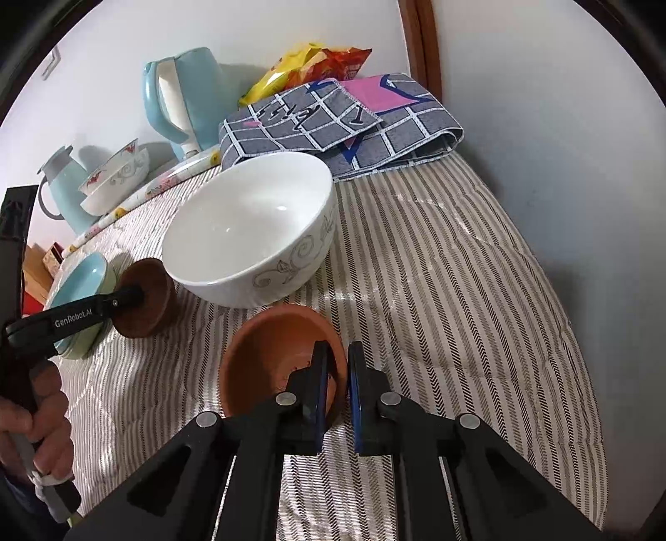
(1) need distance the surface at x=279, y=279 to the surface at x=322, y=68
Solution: 31.2 centimeters
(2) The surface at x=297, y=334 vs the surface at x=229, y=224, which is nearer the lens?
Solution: the surface at x=297, y=334
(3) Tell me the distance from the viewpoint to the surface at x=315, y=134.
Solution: 24.6 centimeters
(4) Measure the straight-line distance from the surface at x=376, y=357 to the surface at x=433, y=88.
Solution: 54.7 centimeters
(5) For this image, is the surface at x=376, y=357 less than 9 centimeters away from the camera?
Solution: no
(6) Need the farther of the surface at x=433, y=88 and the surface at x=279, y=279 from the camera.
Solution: the surface at x=433, y=88
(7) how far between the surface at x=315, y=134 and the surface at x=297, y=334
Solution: 22.2 centimeters
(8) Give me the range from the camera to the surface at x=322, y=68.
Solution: 25.2 centimeters
